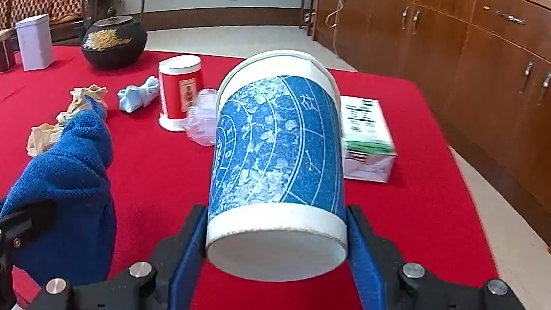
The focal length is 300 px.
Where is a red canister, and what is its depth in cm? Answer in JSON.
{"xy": [180, 78], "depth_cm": 33.6}
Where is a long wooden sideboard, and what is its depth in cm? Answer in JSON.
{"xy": [529, 86], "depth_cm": 76.9}
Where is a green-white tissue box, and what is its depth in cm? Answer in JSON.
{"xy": [368, 146], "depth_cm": 28.7}
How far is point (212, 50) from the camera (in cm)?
204.9
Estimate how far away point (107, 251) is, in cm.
15.9
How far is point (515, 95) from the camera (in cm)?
83.2
